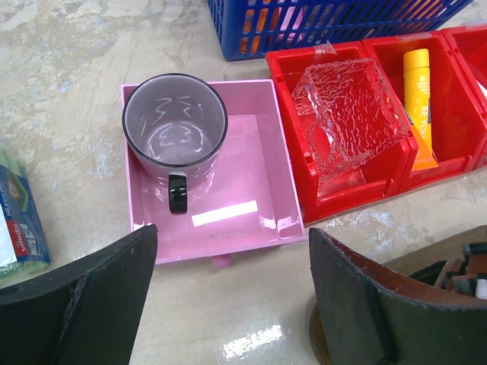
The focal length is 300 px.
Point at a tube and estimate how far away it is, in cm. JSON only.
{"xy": [420, 99], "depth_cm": 36.9}
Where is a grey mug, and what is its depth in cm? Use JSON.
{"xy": [176, 125], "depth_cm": 32.7}
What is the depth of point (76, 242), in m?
0.295
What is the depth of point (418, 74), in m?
0.365
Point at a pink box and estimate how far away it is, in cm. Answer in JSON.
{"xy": [243, 175], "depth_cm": 34.4}
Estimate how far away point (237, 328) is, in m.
0.302
